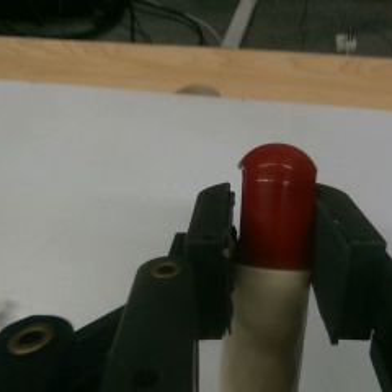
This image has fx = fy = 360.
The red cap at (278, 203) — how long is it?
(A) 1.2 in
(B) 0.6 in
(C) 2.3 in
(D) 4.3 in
A
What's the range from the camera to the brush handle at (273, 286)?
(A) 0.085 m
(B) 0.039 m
A
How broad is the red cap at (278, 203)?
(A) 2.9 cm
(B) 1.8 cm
B
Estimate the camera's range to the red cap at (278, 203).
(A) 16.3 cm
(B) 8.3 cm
B
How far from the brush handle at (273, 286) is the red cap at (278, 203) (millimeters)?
20 mm
